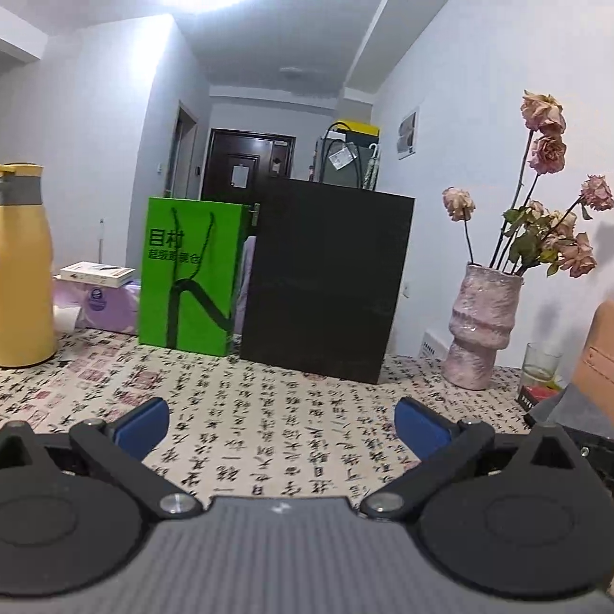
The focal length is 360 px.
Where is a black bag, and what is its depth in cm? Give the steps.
Location: (323, 283)
Opposite edges: (311, 373), (340, 187)
Apparent size = √((340 - 311)² + (373 - 187)²) = 188 px
Real size ≈ 33.4 cm
Depth = focal length × real size / apparent size = 360 × 33.4 / 188 = 64.0 cm
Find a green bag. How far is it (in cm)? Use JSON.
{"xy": [188, 278], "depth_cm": 62.2}
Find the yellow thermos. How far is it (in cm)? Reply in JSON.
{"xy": [13, 268], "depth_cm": 41.5}
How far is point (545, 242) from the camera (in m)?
0.54
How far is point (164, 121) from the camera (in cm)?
294.8
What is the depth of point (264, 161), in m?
4.72
